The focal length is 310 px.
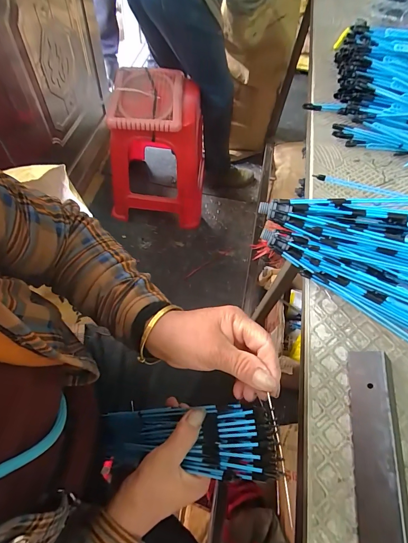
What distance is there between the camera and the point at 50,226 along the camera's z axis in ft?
1.00

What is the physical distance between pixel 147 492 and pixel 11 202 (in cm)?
27.9

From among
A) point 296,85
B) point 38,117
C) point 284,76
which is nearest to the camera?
point 38,117

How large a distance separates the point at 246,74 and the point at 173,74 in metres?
0.36

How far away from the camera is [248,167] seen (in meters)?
1.58

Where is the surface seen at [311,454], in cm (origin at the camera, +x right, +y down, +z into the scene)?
(10.2, 17.6, 29.3)

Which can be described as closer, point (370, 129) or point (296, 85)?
point (370, 129)

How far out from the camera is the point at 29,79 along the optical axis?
0.98m

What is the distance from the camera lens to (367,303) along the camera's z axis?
36.4cm

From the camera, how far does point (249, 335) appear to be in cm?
26.3

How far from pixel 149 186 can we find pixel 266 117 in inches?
24.91

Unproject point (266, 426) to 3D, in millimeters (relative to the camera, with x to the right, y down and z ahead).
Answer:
(49, 121, 238)

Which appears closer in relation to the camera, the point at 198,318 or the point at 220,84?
the point at 198,318

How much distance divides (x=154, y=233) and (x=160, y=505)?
1.14 meters

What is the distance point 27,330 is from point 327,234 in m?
0.31

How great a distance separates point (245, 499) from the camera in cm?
85.5

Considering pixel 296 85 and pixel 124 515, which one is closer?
pixel 124 515

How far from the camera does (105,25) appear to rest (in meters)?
1.63

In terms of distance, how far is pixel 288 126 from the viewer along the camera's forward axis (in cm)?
188.0

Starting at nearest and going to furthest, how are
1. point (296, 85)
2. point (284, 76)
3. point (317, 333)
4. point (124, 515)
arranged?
point (124, 515), point (317, 333), point (284, 76), point (296, 85)

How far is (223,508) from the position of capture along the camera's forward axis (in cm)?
84.0

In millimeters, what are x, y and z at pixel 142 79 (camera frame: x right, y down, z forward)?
(-214, -668, 1069)

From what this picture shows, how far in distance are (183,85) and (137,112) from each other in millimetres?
198
